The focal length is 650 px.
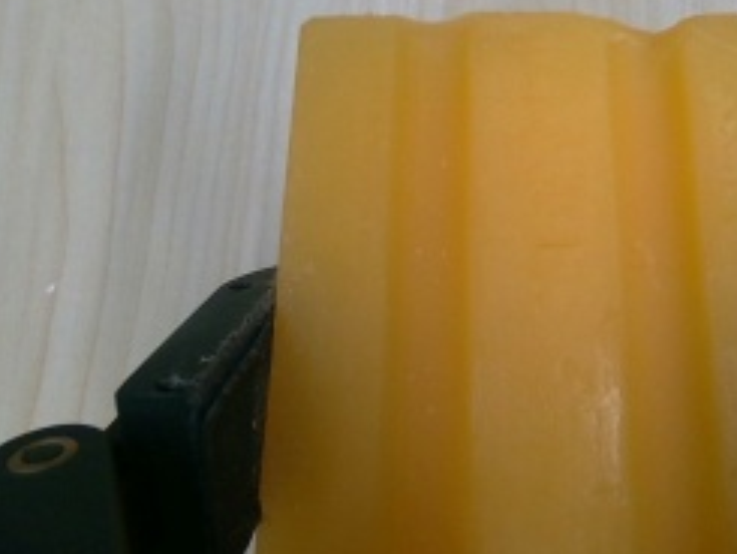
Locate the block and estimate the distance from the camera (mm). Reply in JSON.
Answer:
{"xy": [545, 401], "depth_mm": 73}

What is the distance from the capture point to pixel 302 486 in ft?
0.256

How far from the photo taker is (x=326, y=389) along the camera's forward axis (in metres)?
0.080

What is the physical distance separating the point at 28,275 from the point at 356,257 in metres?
0.157

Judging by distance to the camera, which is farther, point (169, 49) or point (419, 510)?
point (169, 49)

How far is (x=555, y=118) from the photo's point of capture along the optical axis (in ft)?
0.263

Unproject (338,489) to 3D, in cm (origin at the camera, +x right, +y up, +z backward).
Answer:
(-0.3, -2.4, -7.7)

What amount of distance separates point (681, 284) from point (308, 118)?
5.2cm

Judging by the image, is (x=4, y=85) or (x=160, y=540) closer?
(x=160, y=540)

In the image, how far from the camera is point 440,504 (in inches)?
2.91

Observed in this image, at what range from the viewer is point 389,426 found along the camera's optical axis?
0.253 ft

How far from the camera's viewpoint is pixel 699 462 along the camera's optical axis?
0.070 metres

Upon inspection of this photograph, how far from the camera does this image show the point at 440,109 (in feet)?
0.275

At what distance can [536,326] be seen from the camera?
7.5 centimetres

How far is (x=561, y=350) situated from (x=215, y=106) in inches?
6.00

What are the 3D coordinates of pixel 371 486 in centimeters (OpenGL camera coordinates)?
(0.1, -2.4, -7.6)

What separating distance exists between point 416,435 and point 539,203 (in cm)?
3.1

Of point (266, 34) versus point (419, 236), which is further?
point (266, 34)
